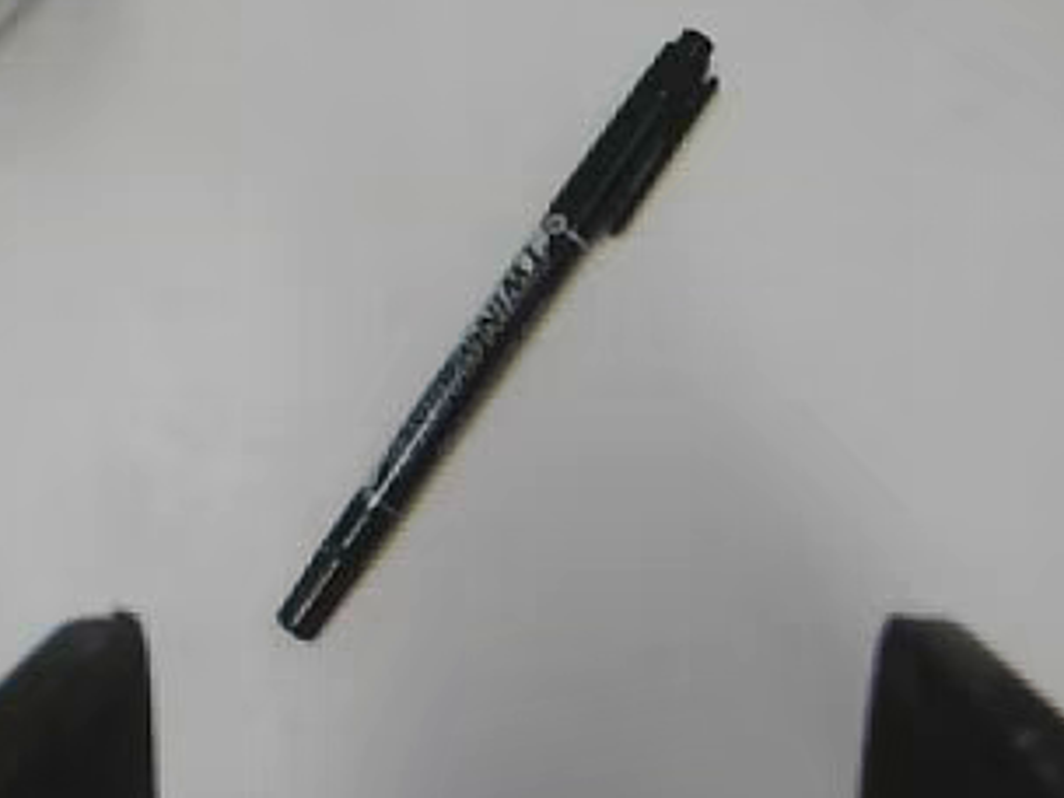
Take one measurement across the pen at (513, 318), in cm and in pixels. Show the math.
True size ≈ 13.7 cm
Opposite edges: (288, 631), (710, 46)
Apparent size = sqrt((710 - 288)^2 + (631 - 46)^2) = 721 px
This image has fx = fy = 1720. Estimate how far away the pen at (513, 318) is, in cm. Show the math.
Depth = focal length * true size / apparent size = 1720 * 13.7 / 721 = 32.7 cm
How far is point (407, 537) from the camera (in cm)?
31.7
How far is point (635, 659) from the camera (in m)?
0.310
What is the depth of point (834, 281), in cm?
32.9
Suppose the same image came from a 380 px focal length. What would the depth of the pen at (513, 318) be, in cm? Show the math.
Depth = focal length * true size / apparent size = 380 * 13.7 / 721 = 7.2 cm
